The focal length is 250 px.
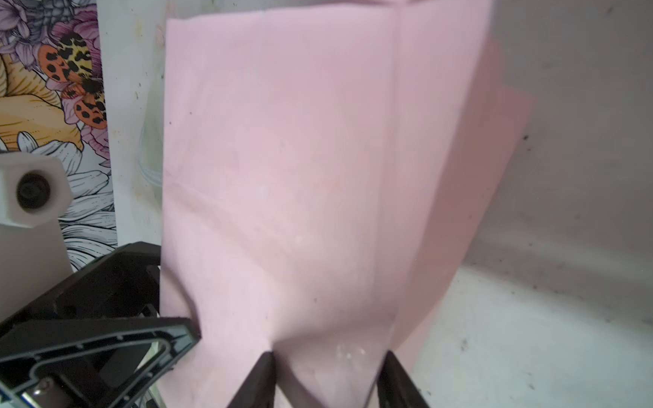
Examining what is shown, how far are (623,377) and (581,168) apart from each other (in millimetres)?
71

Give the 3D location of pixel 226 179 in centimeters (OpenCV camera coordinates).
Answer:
(-3.3, -0.7, 8.5)

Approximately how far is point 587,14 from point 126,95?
51.1cm

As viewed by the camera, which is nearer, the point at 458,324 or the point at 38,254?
the point at 458,324

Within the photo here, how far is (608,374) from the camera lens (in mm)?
88

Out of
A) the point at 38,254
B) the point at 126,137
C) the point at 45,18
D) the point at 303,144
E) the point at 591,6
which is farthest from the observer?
the point at 45,18

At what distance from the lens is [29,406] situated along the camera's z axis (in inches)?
4.19

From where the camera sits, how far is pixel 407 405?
6.2 centimetres

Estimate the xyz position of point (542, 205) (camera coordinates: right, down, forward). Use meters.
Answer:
(0.084, 0.001, 0.098)

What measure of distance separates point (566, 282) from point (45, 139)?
731 millimetres

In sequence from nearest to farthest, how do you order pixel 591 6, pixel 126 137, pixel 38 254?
pixel 591 6
pixel 38 254
pixel 126 137

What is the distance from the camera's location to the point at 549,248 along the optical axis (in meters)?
0.097

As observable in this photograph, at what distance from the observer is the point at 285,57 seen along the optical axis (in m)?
0.064

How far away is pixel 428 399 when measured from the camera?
0.130 m

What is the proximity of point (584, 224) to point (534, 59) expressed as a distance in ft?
0.197

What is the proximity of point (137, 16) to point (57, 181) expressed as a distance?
30.8cm

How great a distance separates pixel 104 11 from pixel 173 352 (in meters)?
0.546

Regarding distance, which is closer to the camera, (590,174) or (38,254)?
(590,174)

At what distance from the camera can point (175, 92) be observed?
0.099 metres

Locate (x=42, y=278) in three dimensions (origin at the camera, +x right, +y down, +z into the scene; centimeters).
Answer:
(-16.7, 4.1, 14.6)

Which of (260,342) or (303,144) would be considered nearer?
(303,144)

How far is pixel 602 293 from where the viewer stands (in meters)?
0.089

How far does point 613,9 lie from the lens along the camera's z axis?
86 millimetres
